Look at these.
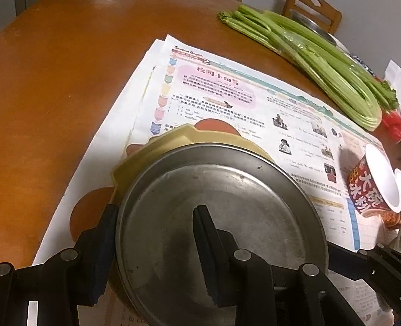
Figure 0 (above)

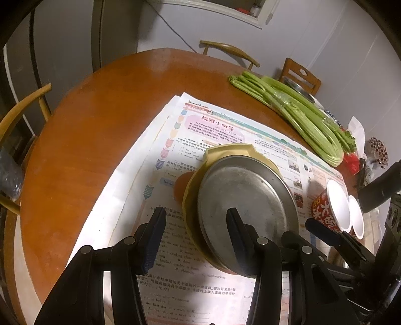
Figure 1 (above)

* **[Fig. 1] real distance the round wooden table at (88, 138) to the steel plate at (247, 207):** 9.4 inches
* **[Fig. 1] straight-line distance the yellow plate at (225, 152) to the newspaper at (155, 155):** 3.6 inches
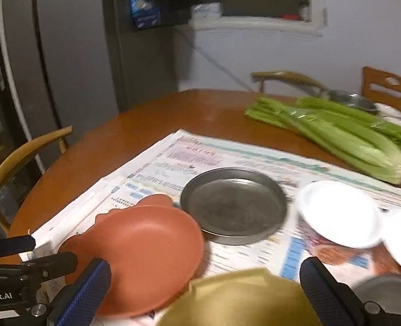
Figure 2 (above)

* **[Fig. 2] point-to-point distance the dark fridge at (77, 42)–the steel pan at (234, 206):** 40.3 inches
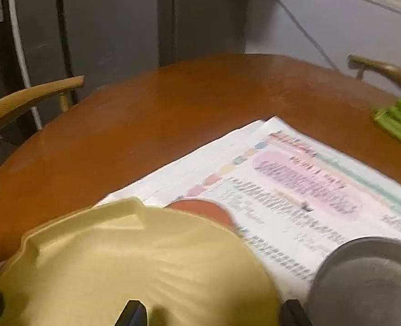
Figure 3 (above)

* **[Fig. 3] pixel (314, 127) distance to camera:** 13.0 inches
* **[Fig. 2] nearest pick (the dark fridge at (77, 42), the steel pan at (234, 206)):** the steel pan
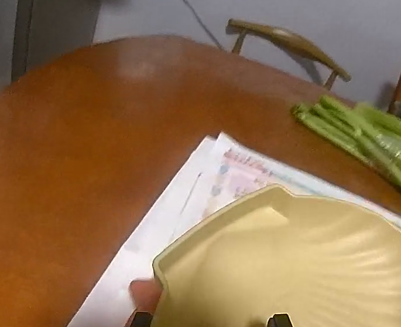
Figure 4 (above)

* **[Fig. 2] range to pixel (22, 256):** 9.2 inches
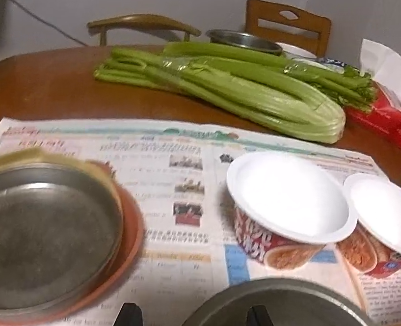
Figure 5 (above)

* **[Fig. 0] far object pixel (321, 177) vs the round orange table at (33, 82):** pixel (321, 177)
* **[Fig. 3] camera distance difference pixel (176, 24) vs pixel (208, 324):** 28.3 inches
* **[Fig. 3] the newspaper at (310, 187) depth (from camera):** 9.3 inches
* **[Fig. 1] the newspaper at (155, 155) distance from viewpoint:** 7.8 inches
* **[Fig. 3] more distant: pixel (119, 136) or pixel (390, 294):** pixel (119, 136)
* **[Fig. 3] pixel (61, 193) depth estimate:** 8.9 inches
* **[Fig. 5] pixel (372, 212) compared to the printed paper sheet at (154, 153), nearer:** pixel (372, 212)
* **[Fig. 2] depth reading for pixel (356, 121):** 17.2 inches
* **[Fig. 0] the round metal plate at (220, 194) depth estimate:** 6.3 inches
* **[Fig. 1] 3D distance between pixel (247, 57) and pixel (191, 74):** 35.6 inches
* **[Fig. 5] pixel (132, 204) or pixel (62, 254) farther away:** pixel (132, 204)
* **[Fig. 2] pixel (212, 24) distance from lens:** 50.1 inches
